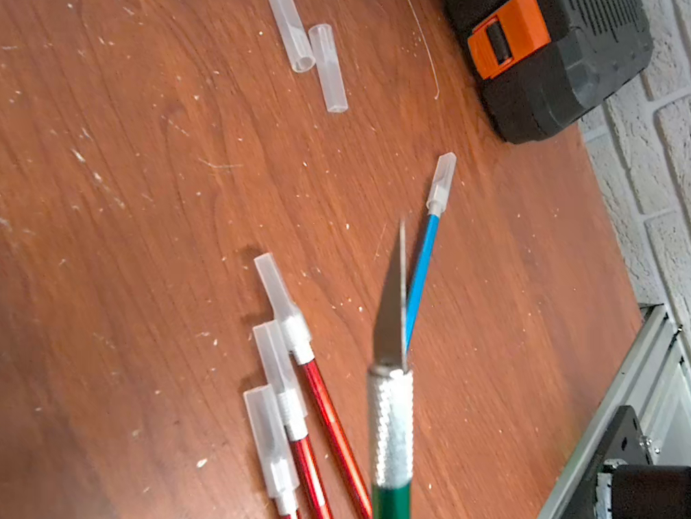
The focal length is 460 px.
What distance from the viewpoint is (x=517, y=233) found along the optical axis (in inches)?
14.13

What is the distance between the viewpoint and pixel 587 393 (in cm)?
38.0

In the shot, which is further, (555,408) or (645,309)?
(645,309)

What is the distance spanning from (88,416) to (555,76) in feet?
1.061

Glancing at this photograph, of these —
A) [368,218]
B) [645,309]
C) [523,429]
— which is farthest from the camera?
[645,309]

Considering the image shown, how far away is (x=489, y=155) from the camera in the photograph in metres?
0.356

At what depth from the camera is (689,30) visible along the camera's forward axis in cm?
46.5

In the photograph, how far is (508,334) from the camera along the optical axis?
0.320 meters

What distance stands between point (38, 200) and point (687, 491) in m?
0.388

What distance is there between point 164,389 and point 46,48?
0.393 feet

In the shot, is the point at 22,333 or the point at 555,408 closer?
the point at 22,333

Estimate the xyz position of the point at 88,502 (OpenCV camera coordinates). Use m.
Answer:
(-0.080, 0.072, 0.151)

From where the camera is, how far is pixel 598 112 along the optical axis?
0.543 meters

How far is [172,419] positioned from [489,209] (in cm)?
25.5

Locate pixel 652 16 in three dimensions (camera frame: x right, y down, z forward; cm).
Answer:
(33.3, -24.4, 48.3)

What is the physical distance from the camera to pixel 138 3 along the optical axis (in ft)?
0.674

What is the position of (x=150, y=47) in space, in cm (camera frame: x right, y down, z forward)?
(-7.8, -8.0, 20.4)

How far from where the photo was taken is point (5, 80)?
170 millimetres

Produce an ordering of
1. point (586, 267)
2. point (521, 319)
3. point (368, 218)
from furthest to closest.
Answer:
point (586, 267) → point (521, 319) → point (368, 218)

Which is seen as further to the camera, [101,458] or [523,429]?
[523,429]

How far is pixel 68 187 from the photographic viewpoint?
17.2 centimetres

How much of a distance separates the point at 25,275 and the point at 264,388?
0.086 metres

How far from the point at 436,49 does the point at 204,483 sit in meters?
0.300
